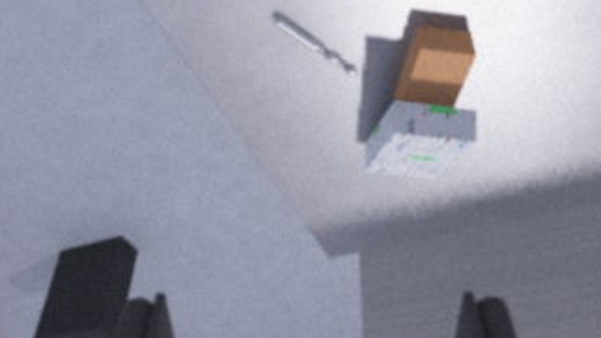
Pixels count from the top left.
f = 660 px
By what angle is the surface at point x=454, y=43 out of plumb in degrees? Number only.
2
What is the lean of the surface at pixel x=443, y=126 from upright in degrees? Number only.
23
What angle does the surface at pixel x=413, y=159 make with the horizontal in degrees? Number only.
23
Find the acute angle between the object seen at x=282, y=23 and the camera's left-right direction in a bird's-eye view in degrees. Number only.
41
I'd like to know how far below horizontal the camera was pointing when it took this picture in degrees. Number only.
40
